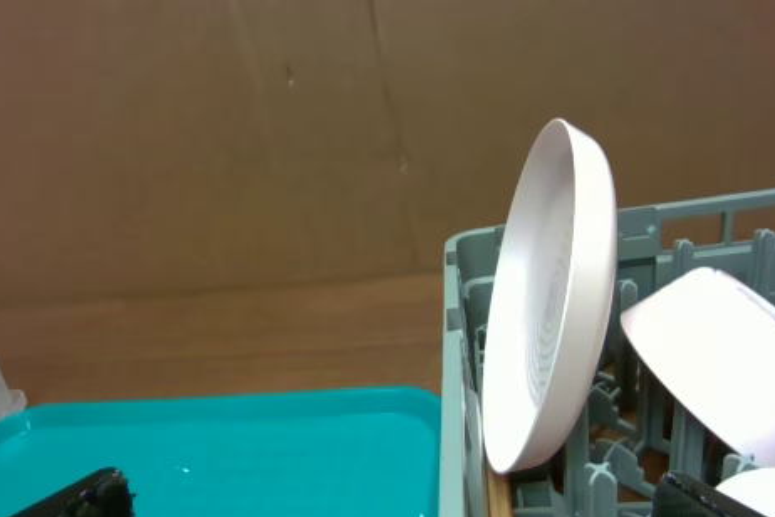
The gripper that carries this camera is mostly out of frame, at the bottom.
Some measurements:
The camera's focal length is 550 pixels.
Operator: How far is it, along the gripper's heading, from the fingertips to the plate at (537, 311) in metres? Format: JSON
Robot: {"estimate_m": 0.231}
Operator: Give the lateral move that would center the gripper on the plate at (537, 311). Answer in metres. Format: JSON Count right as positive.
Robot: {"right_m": 0.090}
